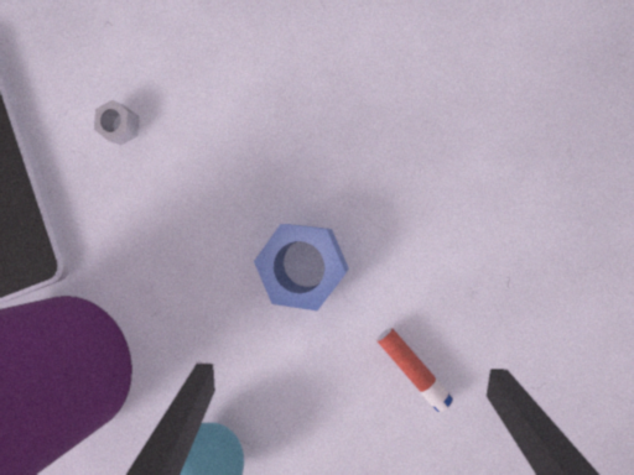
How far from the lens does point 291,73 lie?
0.19m

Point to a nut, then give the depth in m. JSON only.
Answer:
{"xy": [277, 272], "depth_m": 0.181}

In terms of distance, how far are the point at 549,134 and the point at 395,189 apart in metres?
0.07

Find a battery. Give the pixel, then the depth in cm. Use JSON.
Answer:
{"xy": [415, 370], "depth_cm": 17.5}

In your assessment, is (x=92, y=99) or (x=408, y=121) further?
(x=92, y=99)

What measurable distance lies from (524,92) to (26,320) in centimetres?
25.8

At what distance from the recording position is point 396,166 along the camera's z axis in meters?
0.18

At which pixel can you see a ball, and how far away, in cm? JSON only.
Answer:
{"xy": [214, 452], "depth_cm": 17.3}

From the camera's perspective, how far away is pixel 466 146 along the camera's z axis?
0.585 feet

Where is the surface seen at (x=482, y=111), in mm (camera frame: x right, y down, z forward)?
(79, -60, 177)

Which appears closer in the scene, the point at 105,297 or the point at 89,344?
the point at 89,344

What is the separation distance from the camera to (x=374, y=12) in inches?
7.21

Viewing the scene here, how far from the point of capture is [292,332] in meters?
0.20

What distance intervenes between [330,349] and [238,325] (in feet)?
0.17

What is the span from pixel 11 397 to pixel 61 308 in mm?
59

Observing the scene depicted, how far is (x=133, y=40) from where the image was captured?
0.672ft

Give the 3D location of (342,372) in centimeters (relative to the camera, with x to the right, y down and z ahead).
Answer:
(1.3, 7.1, 19.2)

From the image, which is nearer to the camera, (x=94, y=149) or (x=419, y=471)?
(x=419, y=471)

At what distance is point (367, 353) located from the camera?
0.621 ft

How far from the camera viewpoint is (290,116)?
19.2cm
